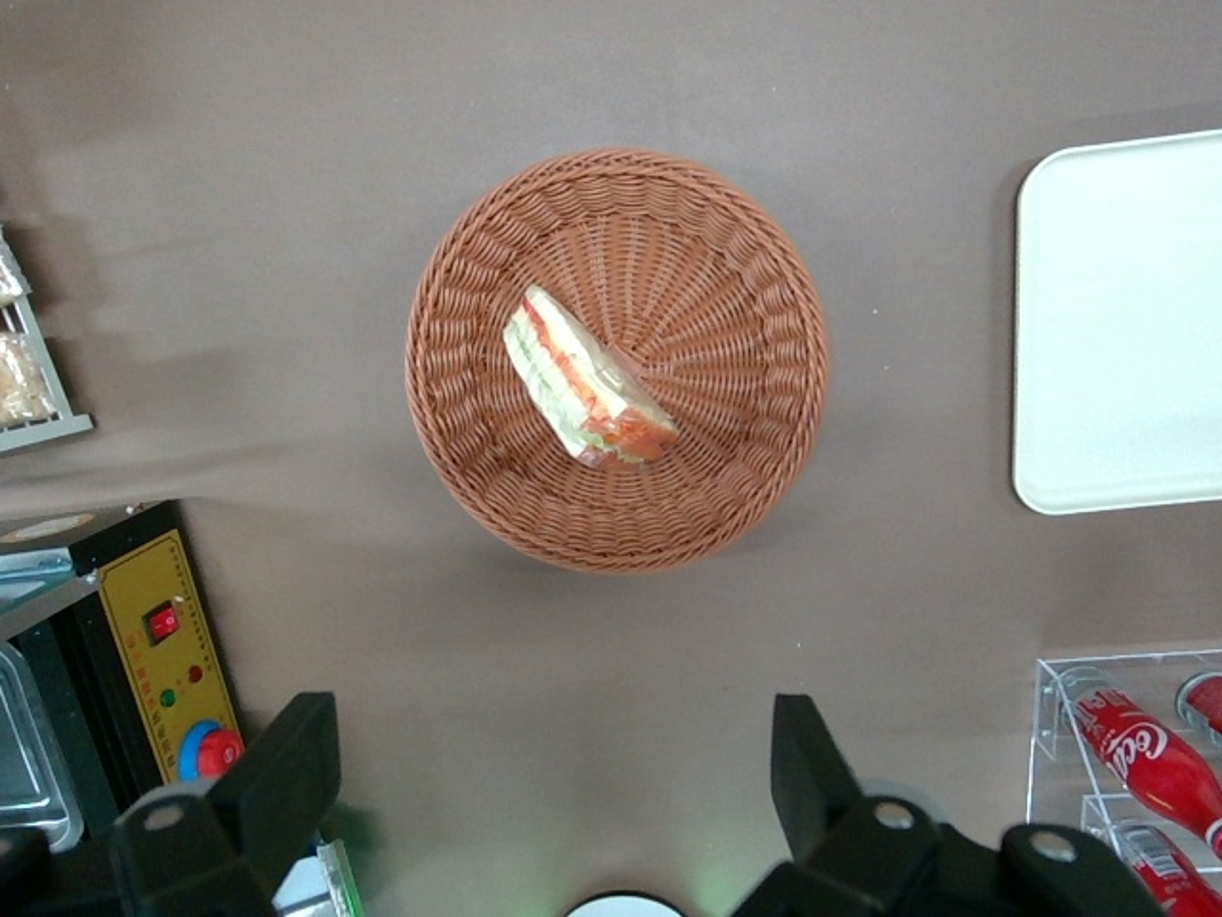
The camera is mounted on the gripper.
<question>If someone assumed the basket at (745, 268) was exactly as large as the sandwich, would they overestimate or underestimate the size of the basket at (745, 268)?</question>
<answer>underestimate</answer>
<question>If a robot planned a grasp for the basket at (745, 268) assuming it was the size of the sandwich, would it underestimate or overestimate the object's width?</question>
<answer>underestimate</answer>
